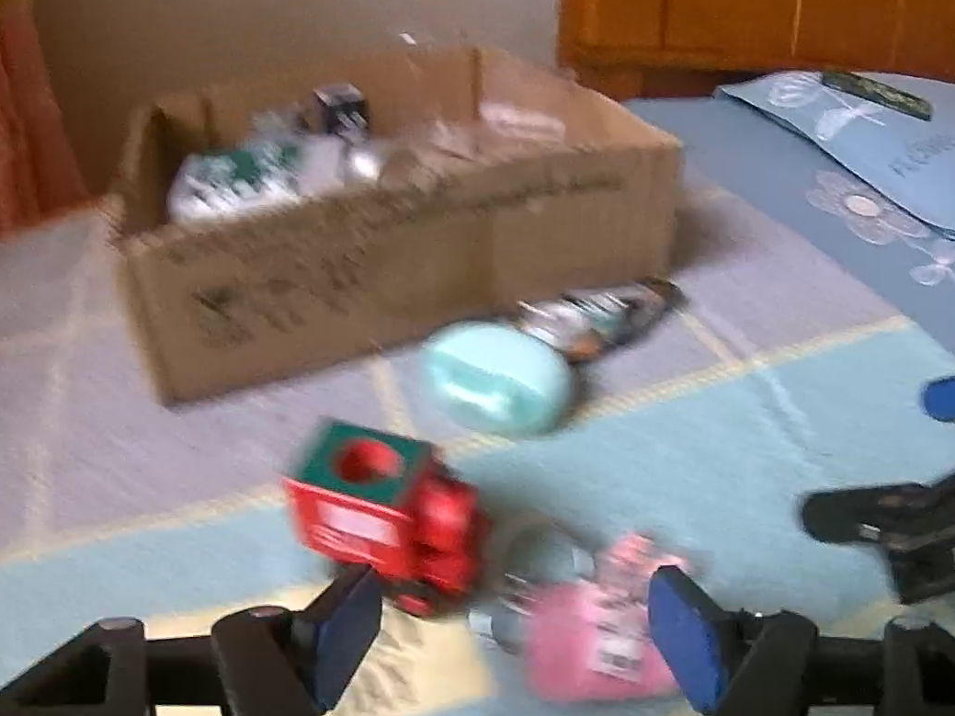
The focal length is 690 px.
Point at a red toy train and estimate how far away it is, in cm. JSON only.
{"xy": [373, 497], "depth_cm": 17.2}
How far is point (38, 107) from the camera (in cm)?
56.1
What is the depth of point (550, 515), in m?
0.23
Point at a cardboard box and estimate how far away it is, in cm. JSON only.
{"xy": [276, 294], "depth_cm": 25.1}
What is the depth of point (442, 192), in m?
0.26
